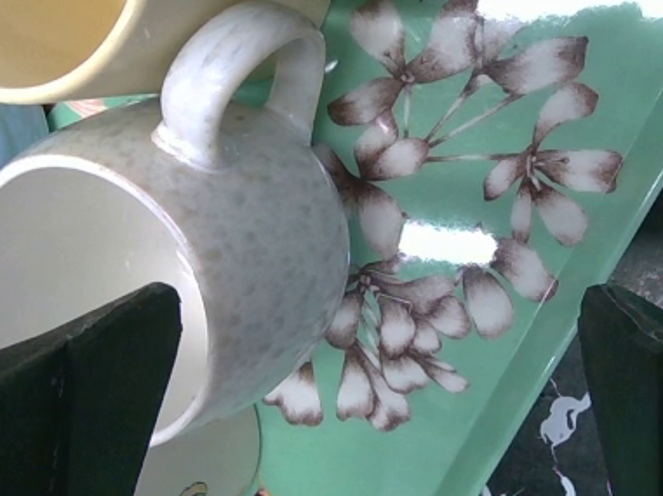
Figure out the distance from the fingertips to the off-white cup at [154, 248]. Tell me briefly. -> approx 11.7 cm
